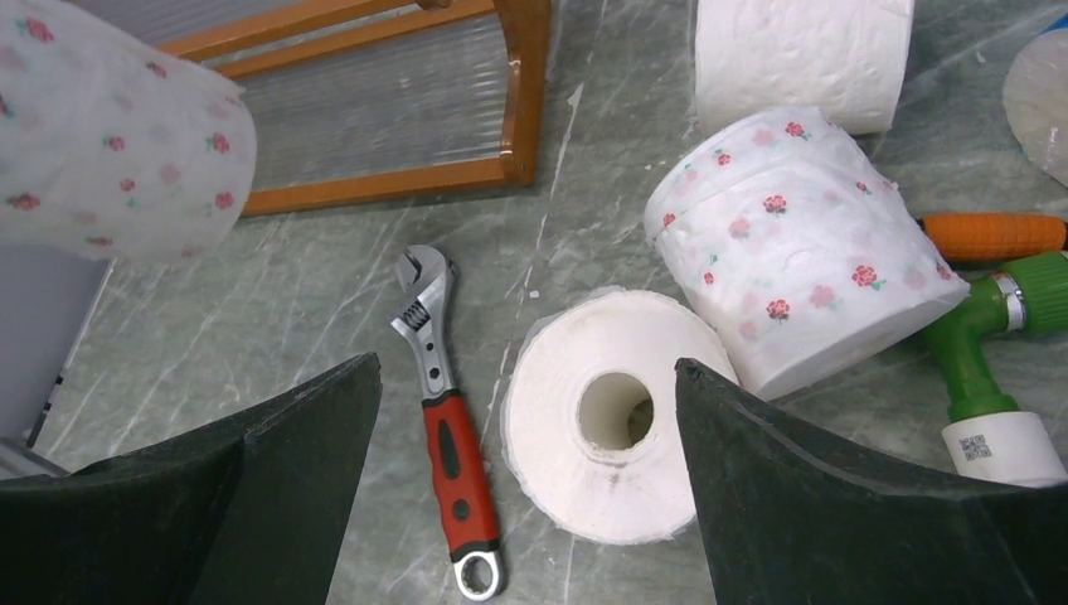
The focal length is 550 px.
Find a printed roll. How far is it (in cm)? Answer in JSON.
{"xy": [794, 265], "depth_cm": 23.6}
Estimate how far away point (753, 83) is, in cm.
29.6
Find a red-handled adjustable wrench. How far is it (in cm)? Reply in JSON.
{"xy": [447, 416], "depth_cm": 37.6}
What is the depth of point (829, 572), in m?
0.067
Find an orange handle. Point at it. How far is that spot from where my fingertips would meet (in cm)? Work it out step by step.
Where the fingertips would meet: pixel (522, 368), depth ≈ 14.9 cm
Orange handle: pixel (995, 233), depth ≈ 27.8 cm
Ahead = object depth - fingertip depth = 27.8 - 14.9 = 12.9 cm
Right of the fingertips ≈ 23.8 cm
Down from the fingertips ≈ -5.3 cm
Distance = √(ahead² + right² + down²) = √(12.9² + 23.8² + (-5.3)²) = 27.6 cm
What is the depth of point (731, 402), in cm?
10.7
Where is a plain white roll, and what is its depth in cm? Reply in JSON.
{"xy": [611, 410], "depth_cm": 26.8}
